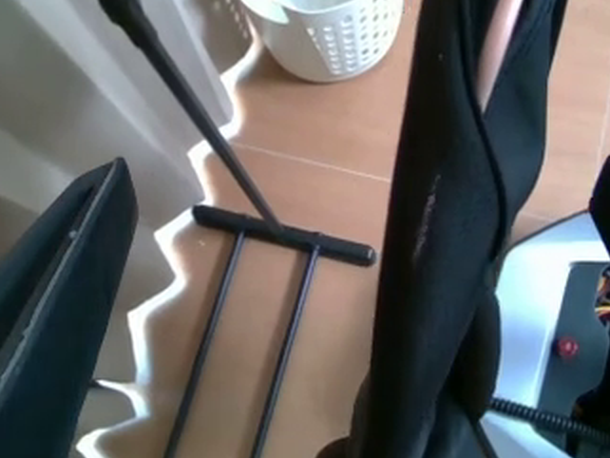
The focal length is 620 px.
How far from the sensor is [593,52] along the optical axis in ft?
4.555

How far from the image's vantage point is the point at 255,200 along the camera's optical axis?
119.2cm

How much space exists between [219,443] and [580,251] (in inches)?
30.81

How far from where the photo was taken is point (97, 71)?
2.935ft

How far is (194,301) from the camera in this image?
4.469 ft

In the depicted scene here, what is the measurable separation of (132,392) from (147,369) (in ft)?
0.206

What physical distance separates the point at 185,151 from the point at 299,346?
486 mm

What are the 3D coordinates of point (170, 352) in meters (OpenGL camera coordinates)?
(-0.286, -0.262, -1.338)

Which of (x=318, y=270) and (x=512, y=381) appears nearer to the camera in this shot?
(x=512, y=381)

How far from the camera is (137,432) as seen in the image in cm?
129.7

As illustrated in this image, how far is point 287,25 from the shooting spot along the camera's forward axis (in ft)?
3.968

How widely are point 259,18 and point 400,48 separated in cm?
40.1

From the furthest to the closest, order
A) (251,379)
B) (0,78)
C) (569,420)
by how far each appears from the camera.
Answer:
(251,379), (569,420), (0,78)

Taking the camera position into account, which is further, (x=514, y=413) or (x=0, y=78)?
(x=514, y=413)

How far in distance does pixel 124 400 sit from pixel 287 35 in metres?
0.815

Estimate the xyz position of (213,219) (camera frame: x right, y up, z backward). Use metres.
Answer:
(-0.203, 0.023, -1.395)

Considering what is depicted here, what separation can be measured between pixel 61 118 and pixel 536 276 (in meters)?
0.769

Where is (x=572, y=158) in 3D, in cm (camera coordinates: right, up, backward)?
(58.7, 15.5, -132.3)

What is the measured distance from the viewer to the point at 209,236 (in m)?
1.403

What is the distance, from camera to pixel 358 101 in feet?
4.752

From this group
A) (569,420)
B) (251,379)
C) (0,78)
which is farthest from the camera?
(251,379)

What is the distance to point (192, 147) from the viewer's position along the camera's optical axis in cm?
138.8

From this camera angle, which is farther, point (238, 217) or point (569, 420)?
point (238, 217)
